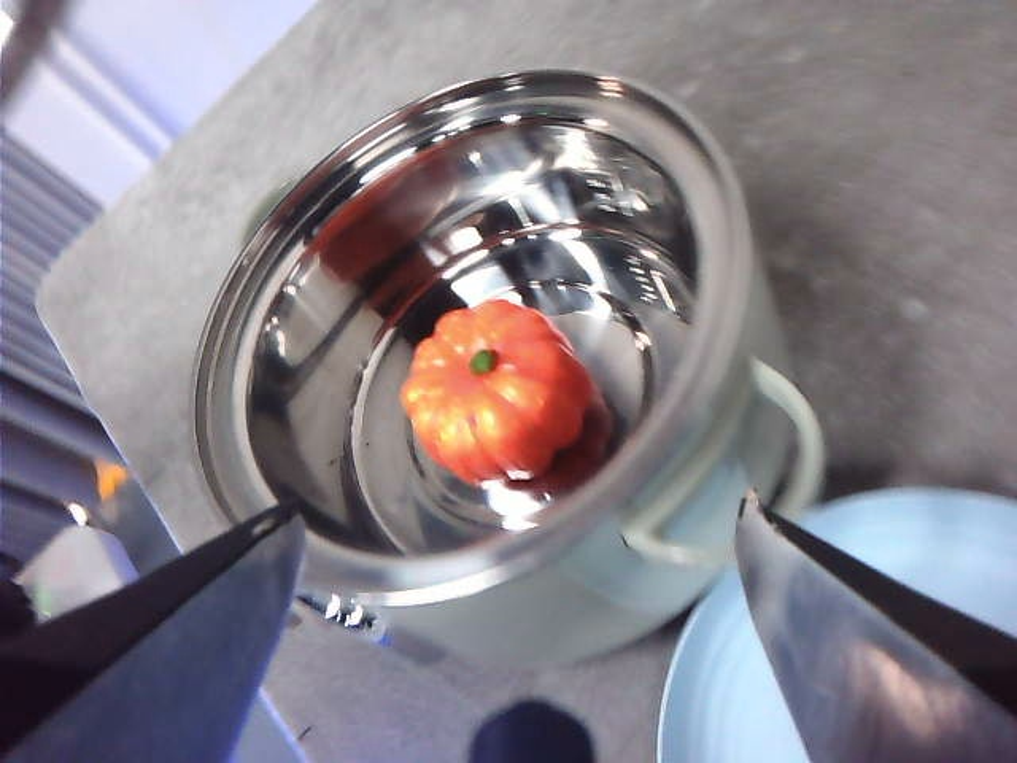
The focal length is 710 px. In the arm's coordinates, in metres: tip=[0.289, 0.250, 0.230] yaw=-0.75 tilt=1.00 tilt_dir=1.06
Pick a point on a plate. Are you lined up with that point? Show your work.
Plate: pixel (733, 687)
Where the gripper would land if lowered vertically: (683, 704)
Gap right in the picture ≈ 0.019 m
Gap up in the picture ≈ 0.009 m
Picture right, in the arm's axes = (cos(yaw), sin(yaw)) = (cos(-0.75), sin(-0.75)) = (0.732, -0.682)
Picture up, in the arm's axes = (-sin(yaw), cos(yaw)) = (0.682, 0.732)
Move = gap right × picture right + gap up × picture up = 0.019 × (0.732, -0.682) + 0.009 × (0.682, 0.732) = (0.020, -0.006) m
New position = tip + move = (0.289, 0.250) + (0.020, -0.006) = (0.309, 0.244) m
Distance to move = √(0.020² + (-0.006)²) = 0.021 m
Lined up (within 0.02 m)? 0.021 ≥ 0.02, so no
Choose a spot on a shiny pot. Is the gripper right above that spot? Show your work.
Shiny pot: pixel (366, 244)
Where the gripper would land if lowered vertically: (683, 704)
Gap right in the picture ≈ -0.121 m
Gap up in the picture ≈ 0.207 m
Picture right, in the arm's axes = (cos(yaw), sin(yaw)) = (cos(-0.75), sin(-0.75)) = (0.732, -0.682)
Picture up, in the arm's axes = (-sin(yaw), cos(yaw)) = (0.682, 0.732)
Move = gap right × picture right + gap up × picture up = -0.121 × (0.732, -0.682) + 0.207 × (0.682, 0.732) = (0.053, 0.234) m
New position = tip + move = (0.289, 0.250) + (0.053, 0.234) = (0.342, 0.484) m
Distance to move = √(0.053² + 0.234²) = 0.240 m
Lined up (within 0.02 m)? 0.240 ≥ 0.02, so no
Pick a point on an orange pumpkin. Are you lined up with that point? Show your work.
Orange pumpkin: pixel (493, 390)
Where the gripper would land if lowered vertically: (683, 704)
Gap right in the picture ≈ -0.050 m
Gap up in the picture ≈ 0.105 m
Picture right, in the arm's axes = (cos(yaw), sin(yaw)) = (cos(-0.75), sin(-0.75)) = (0.732, -0.682)
Picture up, in the arm's axes = (-sin(yaw), cos(yaw)) = (0.682, 0.732)
Move = gap right × picture right + gap up × picture up = -0.050 × (0.732, -0.682) + 0.105 × (0.682, 0.732) = (0.035, 0.111) m
New position = tip + move = (0.289, 0.250) + (0.035, 0.111) = (0.324, 0.361) m
Distance to move = √(0.035² + 0.111²) = 0.116 m
Lined up (within 0.02 m)? 0.116 ≥ 0.02, so no
